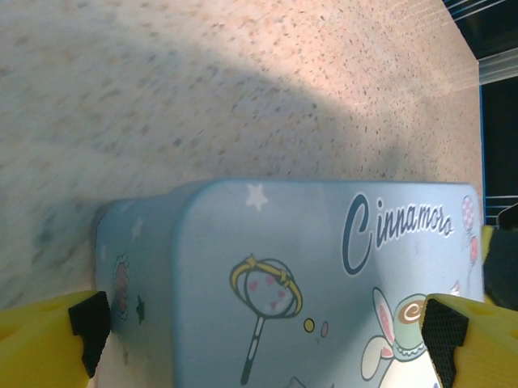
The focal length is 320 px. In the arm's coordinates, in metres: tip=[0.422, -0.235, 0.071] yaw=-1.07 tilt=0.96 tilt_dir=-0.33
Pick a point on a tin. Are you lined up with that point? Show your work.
Tin: at (324, 275)
Spot straight below the gripper: (263, 309)
Error right in the picture ~ 0.007 m
Error up in the picture ~ 0.011 m
Picture right, in the arm's axes = (cos(yaw), sin(yaw)) = (cos(-1.07), sin(-1.07)) = (0.480, -0.877)
Picture up, in the arm's axes = (-sin(yaw), cos(yaw)) = (0.877, 0.480)
Move = error right * picture right + error up * picture up = 0.007 * (0.480, -0.877) + 0.011 * (0.877, 0.480) = (0.013, -0.001) m
Goal = tip + move = (0.422, -0.235) + (0.013, -0.001) = (0.435, -0.236) m
Length of the move = sqrt(0.013**2 + (-0.001)**2) = 0.013 m
Lined up (within 0.02 m)? 0.013 < 0.02, so yes
